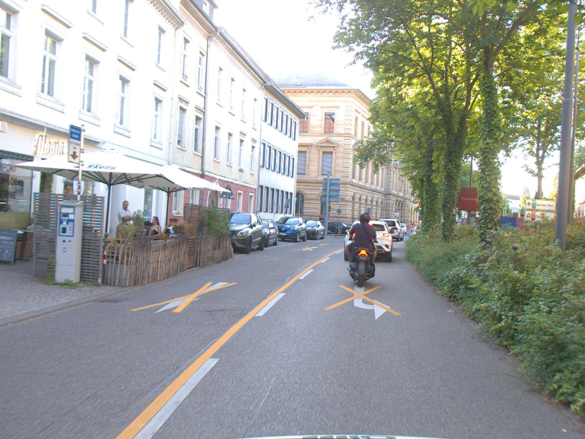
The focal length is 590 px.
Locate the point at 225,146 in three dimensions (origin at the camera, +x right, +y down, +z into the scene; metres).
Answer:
(-4.24, -4.35, 37.34)

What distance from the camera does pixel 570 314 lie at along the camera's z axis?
6.22 metres

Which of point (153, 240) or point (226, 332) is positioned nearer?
point (226, 332)

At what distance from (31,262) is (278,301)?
815 centimetres

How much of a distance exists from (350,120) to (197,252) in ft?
179

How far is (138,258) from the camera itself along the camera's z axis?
13.4m

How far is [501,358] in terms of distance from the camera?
21.6ft

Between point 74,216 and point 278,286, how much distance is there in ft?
15.2

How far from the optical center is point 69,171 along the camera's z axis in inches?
646

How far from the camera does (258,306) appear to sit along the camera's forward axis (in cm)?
1025

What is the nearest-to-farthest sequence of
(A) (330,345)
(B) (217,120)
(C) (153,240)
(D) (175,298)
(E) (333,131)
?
(A) (330,345)
(D) (175,298)
(C) (153,240)
(B) (217,120)
(E) (333,131)

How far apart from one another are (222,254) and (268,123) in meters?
29.5

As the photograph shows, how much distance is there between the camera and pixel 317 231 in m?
46.2

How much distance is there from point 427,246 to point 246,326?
1085cm

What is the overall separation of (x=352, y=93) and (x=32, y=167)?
5893 centimetres

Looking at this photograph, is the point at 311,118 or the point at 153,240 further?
the point at 311,118

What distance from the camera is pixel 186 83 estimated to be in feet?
99.8

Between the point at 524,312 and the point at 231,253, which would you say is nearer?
the point at 524,312

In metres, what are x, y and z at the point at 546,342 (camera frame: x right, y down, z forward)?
(2.51, 1.16, 5.74)

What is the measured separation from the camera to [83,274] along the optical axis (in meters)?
13.2

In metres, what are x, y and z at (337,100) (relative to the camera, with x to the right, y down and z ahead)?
(5.40, -13.66, 70.99)

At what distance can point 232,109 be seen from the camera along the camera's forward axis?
38839 mm

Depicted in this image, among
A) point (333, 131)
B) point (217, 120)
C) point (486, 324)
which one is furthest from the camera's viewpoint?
point (333, 131)
